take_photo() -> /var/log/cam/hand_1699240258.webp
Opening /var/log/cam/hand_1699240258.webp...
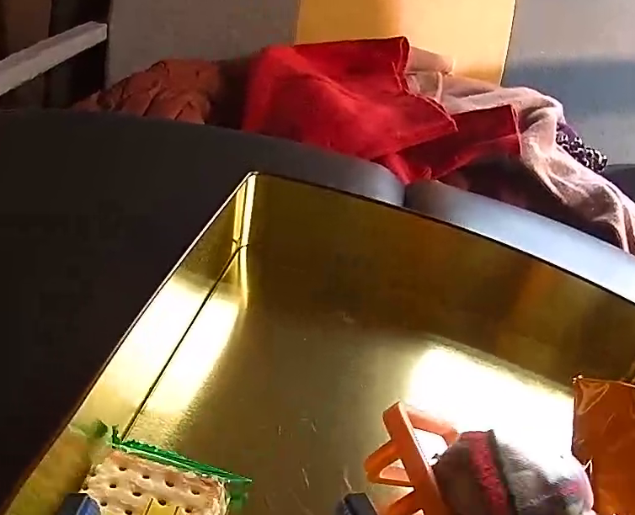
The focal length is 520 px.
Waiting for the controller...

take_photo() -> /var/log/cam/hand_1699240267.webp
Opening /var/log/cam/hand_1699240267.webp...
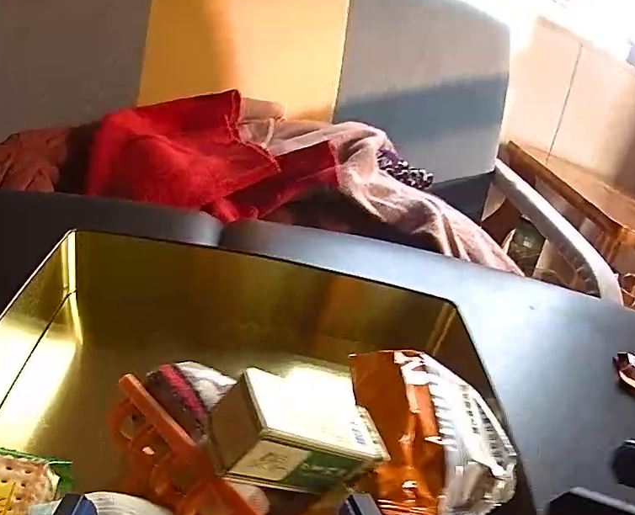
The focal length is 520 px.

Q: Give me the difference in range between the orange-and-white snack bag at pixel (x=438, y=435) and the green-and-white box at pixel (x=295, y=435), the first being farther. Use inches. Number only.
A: 2
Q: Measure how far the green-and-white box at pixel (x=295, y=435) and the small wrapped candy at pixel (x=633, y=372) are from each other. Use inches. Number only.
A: 17
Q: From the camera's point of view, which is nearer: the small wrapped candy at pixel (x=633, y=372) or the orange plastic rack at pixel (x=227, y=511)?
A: orange plastic rack
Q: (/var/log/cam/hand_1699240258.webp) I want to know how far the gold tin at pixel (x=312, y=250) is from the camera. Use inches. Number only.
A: 12
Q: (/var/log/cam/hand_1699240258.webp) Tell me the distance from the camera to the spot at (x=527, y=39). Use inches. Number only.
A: 33
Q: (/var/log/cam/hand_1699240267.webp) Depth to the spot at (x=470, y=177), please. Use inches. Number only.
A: 43
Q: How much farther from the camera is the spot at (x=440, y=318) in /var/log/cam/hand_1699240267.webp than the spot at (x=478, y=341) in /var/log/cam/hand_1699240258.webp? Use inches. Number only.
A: 3
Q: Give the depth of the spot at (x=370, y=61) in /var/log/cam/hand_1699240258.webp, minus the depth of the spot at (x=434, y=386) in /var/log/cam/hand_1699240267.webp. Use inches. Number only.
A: 21
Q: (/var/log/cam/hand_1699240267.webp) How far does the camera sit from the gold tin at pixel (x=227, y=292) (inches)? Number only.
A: 14
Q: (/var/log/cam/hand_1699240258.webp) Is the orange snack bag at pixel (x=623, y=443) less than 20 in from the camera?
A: yes
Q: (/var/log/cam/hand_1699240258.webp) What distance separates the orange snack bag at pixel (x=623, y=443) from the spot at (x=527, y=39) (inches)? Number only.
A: 34
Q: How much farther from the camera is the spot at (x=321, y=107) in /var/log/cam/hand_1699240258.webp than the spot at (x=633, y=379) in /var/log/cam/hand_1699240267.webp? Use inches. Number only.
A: 7
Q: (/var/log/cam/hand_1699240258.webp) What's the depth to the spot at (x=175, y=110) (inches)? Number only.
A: 26
